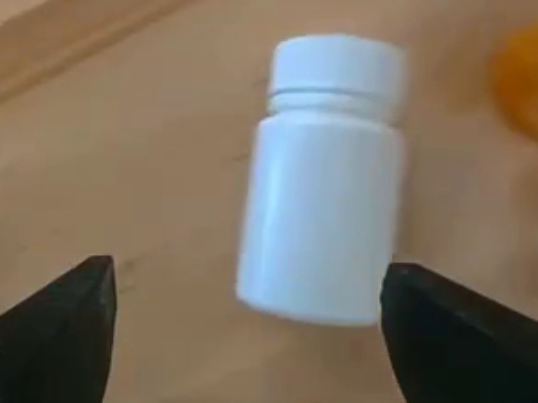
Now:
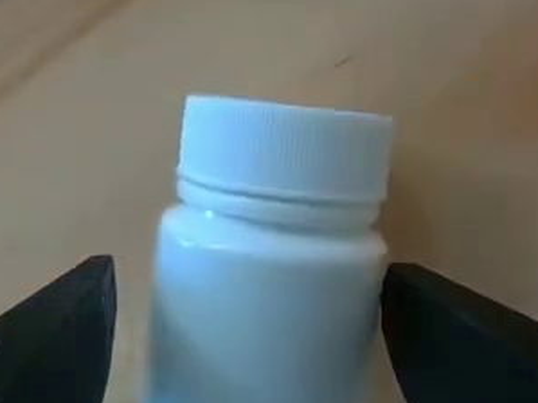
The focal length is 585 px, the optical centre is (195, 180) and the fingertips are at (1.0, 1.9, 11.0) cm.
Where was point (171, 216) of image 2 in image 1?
[267, 120]
